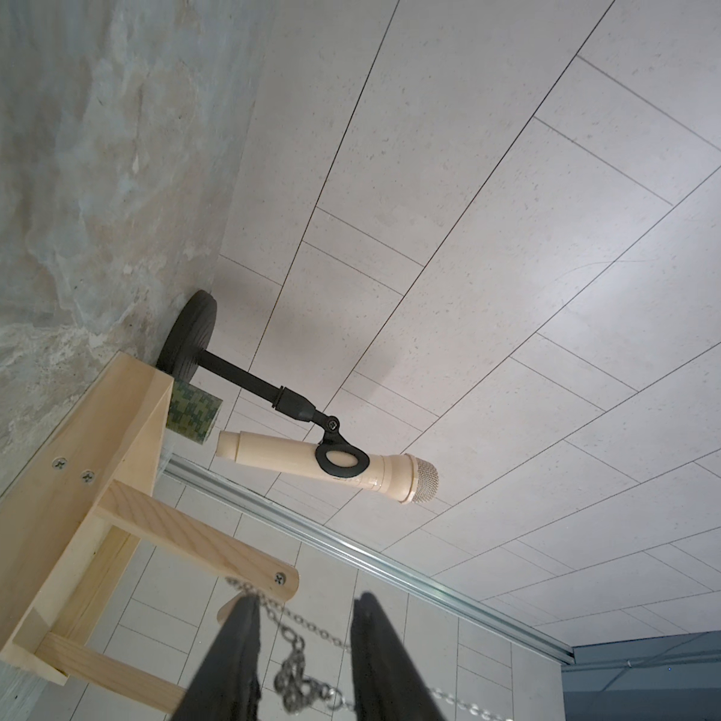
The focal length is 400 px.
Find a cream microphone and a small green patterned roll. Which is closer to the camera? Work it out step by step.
Cream microphone: pixel (401, 476), depth ≈ 40.4 cm
Small green patterned roll: pixel (193, 409), depth ≈ 31.4 cm
Depths: 31.4 < 40.4
Answer: small green patterned roll
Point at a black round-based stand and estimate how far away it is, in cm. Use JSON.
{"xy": [188, 336], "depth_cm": 34.5}
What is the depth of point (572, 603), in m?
0.74
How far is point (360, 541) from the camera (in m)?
0.79
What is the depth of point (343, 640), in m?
0.74
